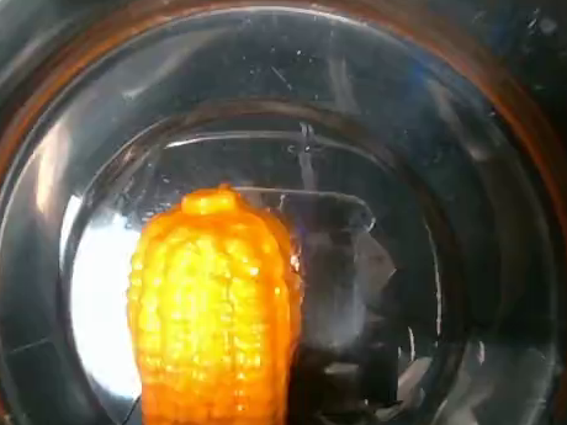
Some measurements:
The estimated depth of the point at x=316, y=110 from the camera is 7 inches.
The depth of the point at x=293, y=299 is 5 inches.
The picture puts the pot at x=497, y=158 at a depth of 6 inches.
The depth of the orange-yellow corn at x=212, y=331 is 4 inches.
The estimated depth of the point at x=351, y=196 from the camera is 7 inches.
